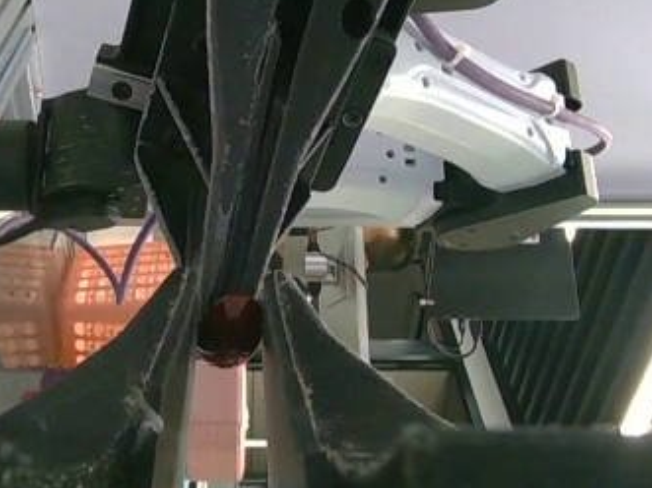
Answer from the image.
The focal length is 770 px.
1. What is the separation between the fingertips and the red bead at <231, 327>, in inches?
0.4
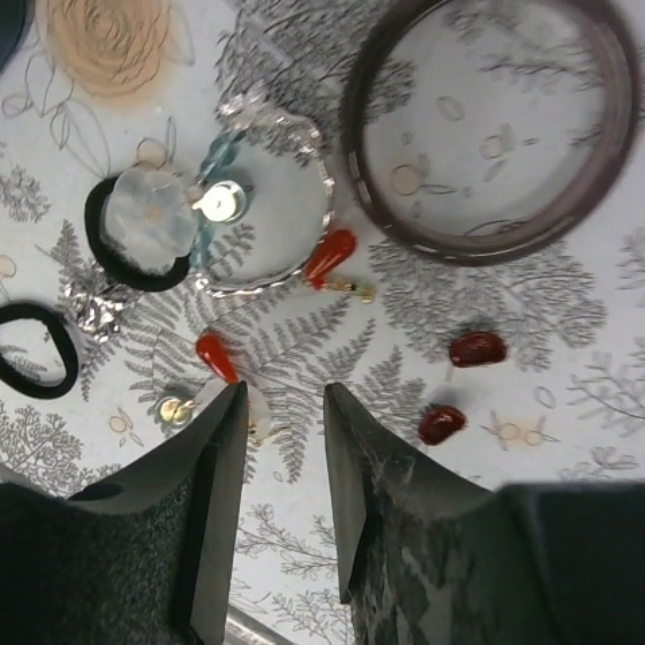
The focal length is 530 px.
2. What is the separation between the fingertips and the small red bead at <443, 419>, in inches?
2.6
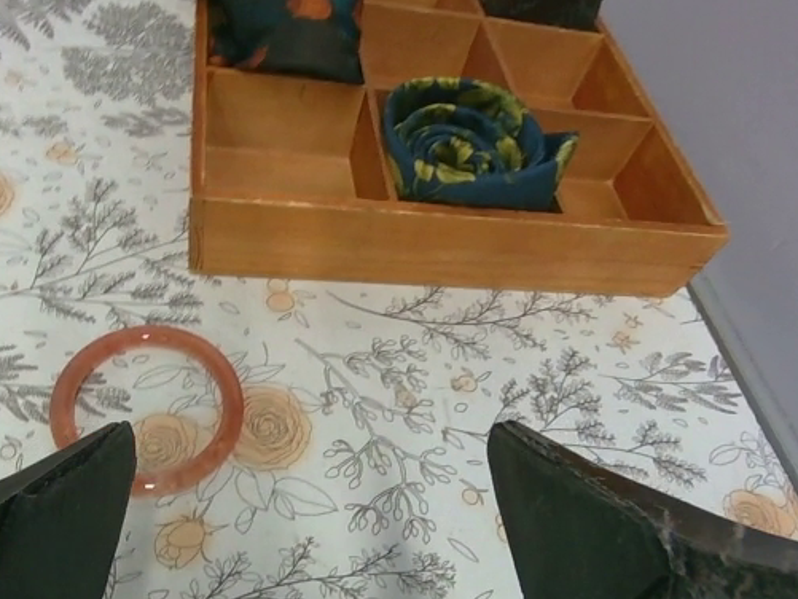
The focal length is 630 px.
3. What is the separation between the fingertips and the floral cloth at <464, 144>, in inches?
8.7
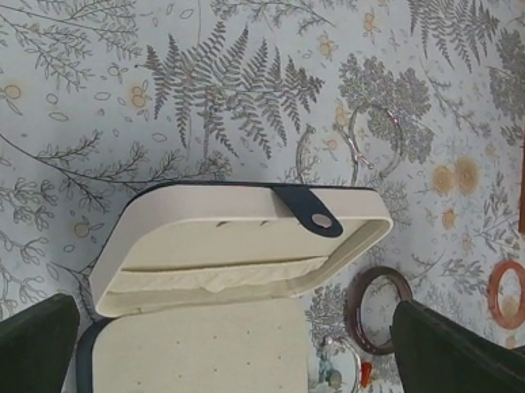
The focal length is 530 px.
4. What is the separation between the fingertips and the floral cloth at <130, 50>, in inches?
10.0
